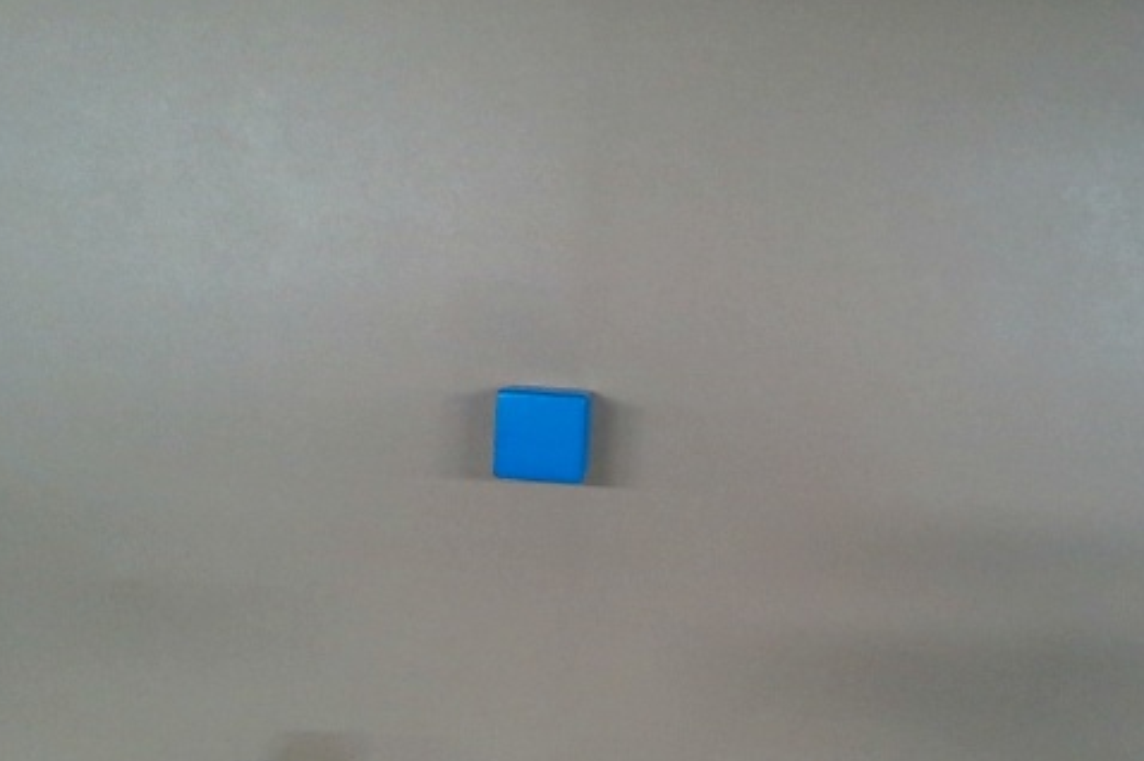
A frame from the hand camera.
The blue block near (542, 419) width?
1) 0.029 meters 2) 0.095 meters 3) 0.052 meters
3
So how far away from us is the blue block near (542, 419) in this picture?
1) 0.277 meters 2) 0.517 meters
2
